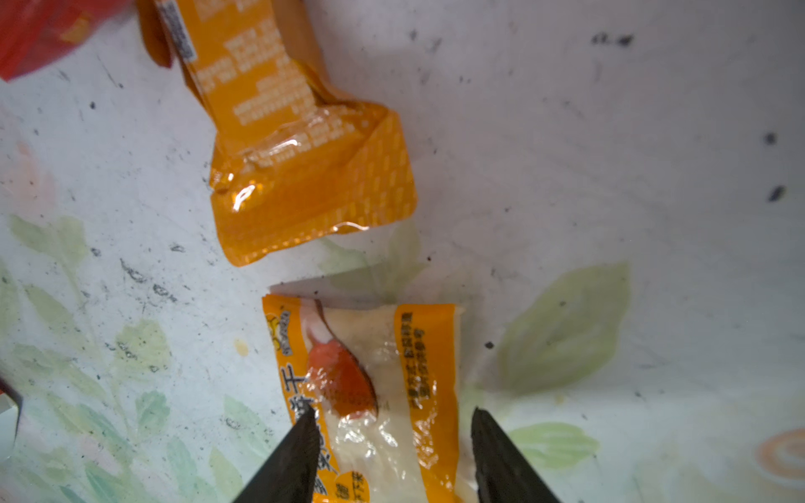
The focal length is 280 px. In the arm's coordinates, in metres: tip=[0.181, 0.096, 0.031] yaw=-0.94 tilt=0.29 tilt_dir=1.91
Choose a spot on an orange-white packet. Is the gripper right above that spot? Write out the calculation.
Orange-white packet: pixel (370, 371)
Spot straight below the gripper: (391, 428)
Offset right in the image ~ -0.008 m
Offset up in the image ~ 0.017 m
Image right, in the arm's axes = (cos(yaw), sin(yaw)) = (cos(-0.94), sin(-0.94)) = (0.590, -0.808)
Image up, in the arm's axes = (-sin(yaw), cos(yaw)) = (0.808, 0.590)
Move = offset right * image right + offset up * image up = -0.008 * (0.590, -0.808) + 0.017 * (0.808, 0.590) = (0.009, 0.016) m
Goal = tip + move = (0.181, 0.096) + (0.009, 0.016) = (0.190, 0.112) m
Length of the move = sqrt(0.009**2 + 0.016**2) = 0.018 m
Lined up (within 0.02 m)? 0.018 < 0.02, so yes
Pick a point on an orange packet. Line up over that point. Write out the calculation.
Orange packet: pixel (296, 153)
Spot straight below the gripper: (391, 428)
Offset right in the image ~ -0.029 m
Offset up in the image ~ 0.081 m
Image right, in the arm's axes = (cos(yaw), sin(yaw)) = (cos(-0.94), sin(-0.94)) = (0.590, -0.808)
Image up, in the arm's axes = (-sin(yaw), cos(yaw)) = (0.808, 0.590)
Move = offset right * image right + offset up * image up = -0.029 * (0.590, -0.808) + 0.081 * (0.808, 0.590) = (0.048, 0.071) m
Goal = tip + move = (0.181, 0.096) + (0.048, 0.071) = (0.229, 0.167) m
Length of the move = sqrt(0.048**2 + 0.071**2) = 0.086 m
Lined up already (within 0.02 m)? 0.086 >= 0.02, so no
